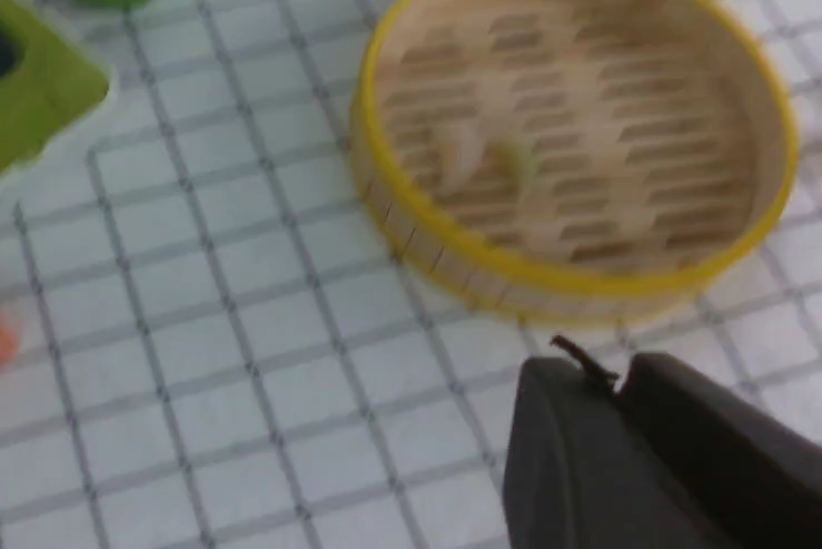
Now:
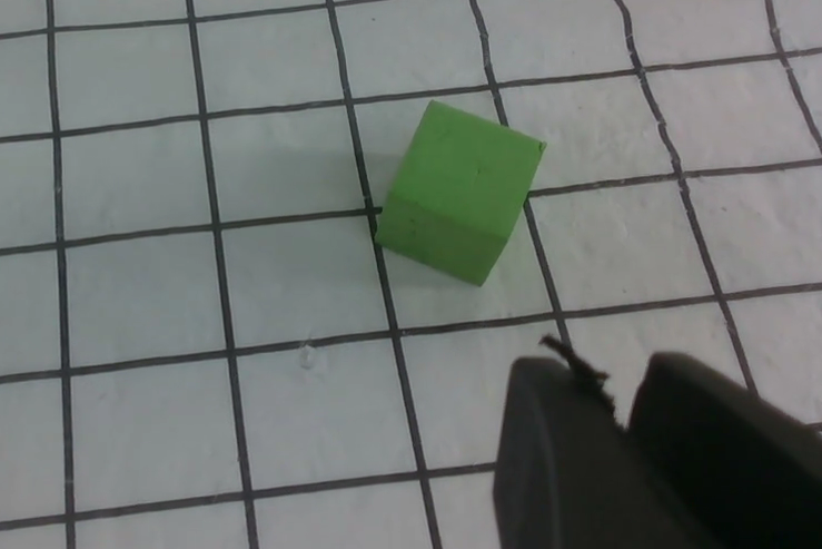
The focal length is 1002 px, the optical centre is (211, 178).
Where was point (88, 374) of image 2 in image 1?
out of view
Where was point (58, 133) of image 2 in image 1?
out of view
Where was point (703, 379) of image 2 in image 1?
on the gripper
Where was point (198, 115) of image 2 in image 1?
out of view
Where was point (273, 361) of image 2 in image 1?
out of view
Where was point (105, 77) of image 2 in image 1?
out of view
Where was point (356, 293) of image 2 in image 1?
out of view
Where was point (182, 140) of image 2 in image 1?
out of view
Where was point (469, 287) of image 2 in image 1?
out of view
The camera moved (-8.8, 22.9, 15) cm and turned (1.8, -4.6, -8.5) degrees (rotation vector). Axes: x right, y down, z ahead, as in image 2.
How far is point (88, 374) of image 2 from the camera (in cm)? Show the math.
Match in image 1: out of view, so can't triangulate
Depth by eye ≈ 28.7 cm
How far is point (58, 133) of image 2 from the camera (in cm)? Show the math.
Match in image 1: out of view, so can't triangulate
Depth by eye ≈ 32.5 cm
